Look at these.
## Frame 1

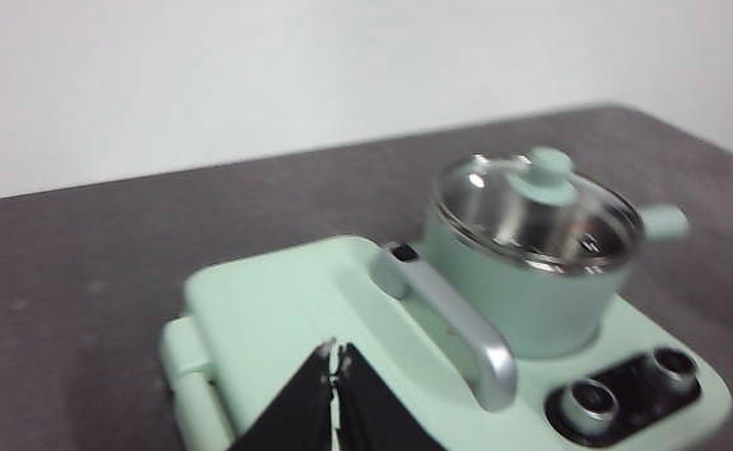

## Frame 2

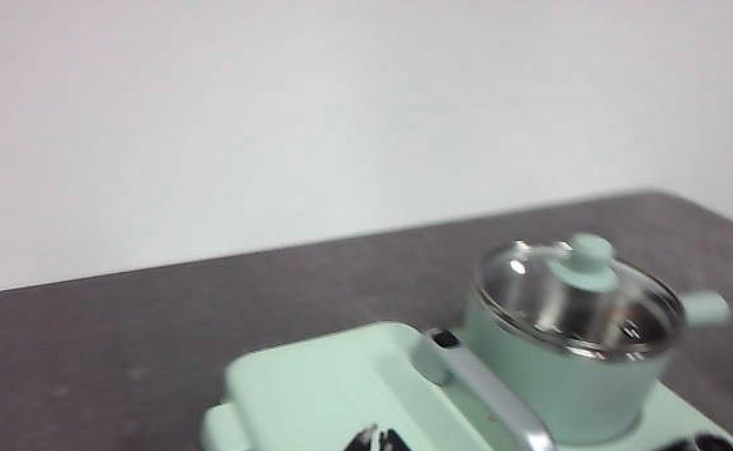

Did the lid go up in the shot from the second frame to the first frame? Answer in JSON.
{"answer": "yes"}
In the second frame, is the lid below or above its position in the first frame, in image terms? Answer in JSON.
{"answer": "below"}
